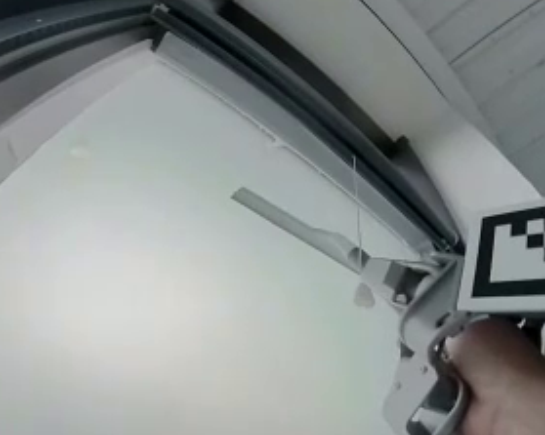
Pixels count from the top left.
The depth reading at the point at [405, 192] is 60 centimeters.
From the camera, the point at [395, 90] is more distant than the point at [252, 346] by 92 centimeters.
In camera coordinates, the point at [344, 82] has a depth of 118 centimeters.
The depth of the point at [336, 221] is 52 centimeters.
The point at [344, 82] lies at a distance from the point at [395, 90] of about 21 centimeters.
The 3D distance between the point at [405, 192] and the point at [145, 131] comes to 49 centimeters.
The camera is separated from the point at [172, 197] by 32 centimeters.
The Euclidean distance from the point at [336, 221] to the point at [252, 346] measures 32 centimeters.
